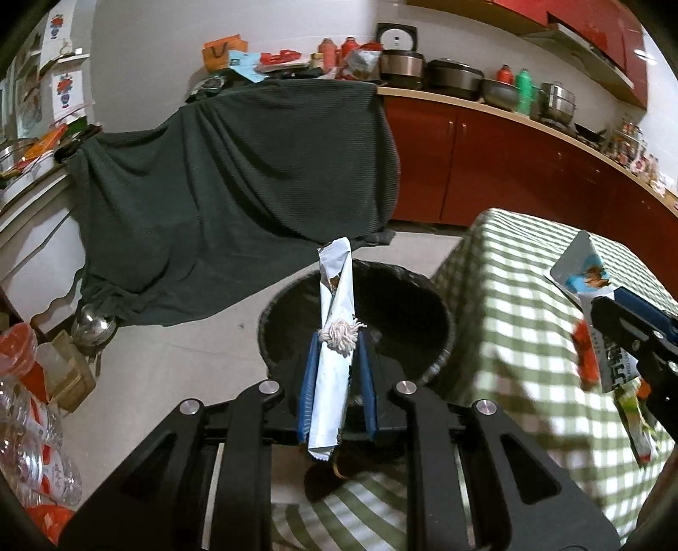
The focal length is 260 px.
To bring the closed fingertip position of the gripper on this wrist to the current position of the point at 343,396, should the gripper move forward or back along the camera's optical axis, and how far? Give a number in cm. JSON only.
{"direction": "back", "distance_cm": 3.6}

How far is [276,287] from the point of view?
3.628ft

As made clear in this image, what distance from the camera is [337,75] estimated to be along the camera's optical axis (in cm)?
103.7

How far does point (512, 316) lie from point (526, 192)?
1411mm

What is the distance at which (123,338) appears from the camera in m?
0.83

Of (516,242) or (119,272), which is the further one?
(119,272)

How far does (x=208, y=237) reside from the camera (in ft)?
3.90

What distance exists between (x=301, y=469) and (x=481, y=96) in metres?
1.78

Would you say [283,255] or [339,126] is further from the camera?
[283,255]

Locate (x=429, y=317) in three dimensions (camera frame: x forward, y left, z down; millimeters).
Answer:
(321, -116, 56)

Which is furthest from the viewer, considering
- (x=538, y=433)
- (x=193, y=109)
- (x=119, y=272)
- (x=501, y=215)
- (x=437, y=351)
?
(x=193, y=109)

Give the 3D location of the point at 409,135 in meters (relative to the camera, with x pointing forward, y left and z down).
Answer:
(1.075, -0.328, -0.650)

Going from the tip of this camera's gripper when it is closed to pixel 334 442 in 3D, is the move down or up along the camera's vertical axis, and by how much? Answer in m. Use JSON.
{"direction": "down", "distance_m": 0.025}

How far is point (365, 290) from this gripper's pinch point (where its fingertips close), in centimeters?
26.2

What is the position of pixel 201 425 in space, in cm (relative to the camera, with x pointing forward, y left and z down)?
(5.8, 4.0, 4.4)

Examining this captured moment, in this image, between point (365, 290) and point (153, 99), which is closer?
point (365, 290)

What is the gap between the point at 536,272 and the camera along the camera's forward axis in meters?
0.26

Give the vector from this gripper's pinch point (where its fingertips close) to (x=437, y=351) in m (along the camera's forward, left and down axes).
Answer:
(0.129, -0.105, 0.048)

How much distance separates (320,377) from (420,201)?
4.415 ft

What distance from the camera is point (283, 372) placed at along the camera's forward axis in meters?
0.09

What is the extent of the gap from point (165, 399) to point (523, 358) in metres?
0.96

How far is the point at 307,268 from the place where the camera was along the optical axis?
1.20 m

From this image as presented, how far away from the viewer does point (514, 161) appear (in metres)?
1.07

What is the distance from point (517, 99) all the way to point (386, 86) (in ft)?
2.34

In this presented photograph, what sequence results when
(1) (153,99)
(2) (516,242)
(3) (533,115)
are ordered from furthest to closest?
(1) (153,99) > (3) (533,115) > (2) (516,242)

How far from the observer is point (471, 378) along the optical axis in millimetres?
176

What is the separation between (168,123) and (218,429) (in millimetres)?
1532
